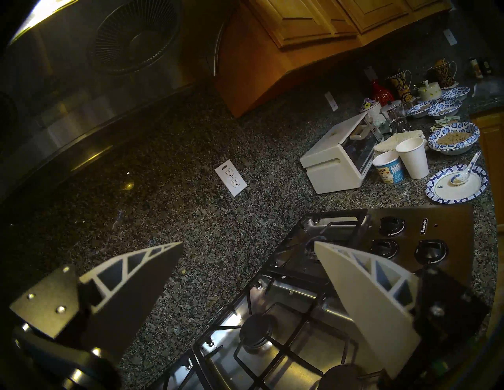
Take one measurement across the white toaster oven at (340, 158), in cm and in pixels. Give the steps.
Actual size: about 33.8 cm
Opposite edges: (307, 174), (378, 141)
Size in the image = sqrt((378 - 307)^2 + (174 - 141)^2) = 78 px
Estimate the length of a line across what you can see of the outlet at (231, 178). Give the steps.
Actual size: about 11.2 cm
Opposite edges: (221, 164), (240, 191)
Size in the image = sqrt((240 - 221)^2 + (191 - 164)^2) = 33 px
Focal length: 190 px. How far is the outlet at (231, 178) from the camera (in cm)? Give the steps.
Depth = focal length * actual size / size in the image = 190 * 11.2 / 33 = 64.5 cm
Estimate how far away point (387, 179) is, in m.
0.59
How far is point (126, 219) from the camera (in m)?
0.47
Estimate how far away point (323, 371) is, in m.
0.26
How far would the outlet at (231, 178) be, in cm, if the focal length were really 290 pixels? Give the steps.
Depth = focal length * actual size / size in the image = 290 * 11.2 / 33 = 98.4 cm
